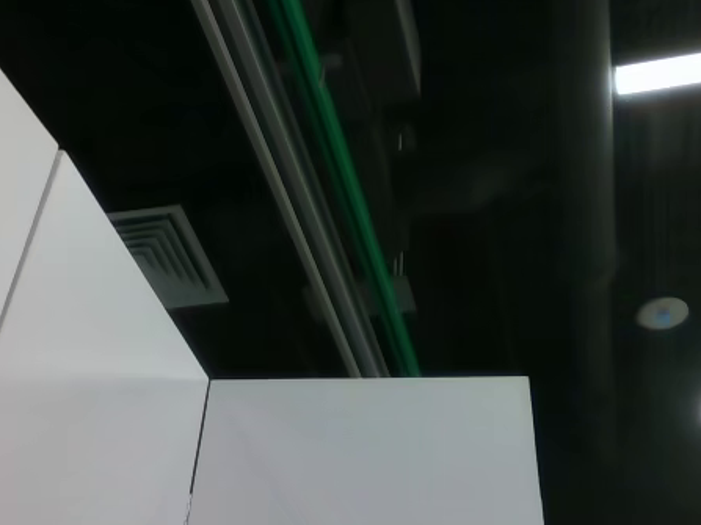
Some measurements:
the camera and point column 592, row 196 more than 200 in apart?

nope

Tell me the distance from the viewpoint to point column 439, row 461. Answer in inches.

43.3 in

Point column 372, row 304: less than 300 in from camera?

yep

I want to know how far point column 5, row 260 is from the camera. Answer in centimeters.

78.1 cm

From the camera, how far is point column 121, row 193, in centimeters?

292.9 cm

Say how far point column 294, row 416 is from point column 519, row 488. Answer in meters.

0.278 m

